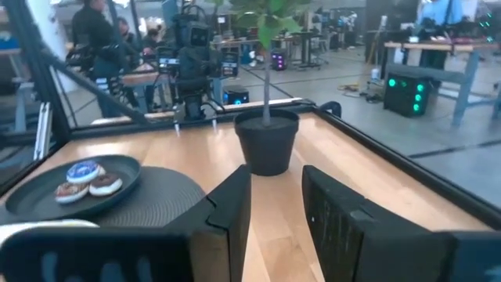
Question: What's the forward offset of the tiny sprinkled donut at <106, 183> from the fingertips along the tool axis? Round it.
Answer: approx. 28 cm

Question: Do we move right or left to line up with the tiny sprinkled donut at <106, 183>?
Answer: left

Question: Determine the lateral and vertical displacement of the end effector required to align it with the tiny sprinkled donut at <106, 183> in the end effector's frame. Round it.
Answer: 25 cm to the left; 16 cm down

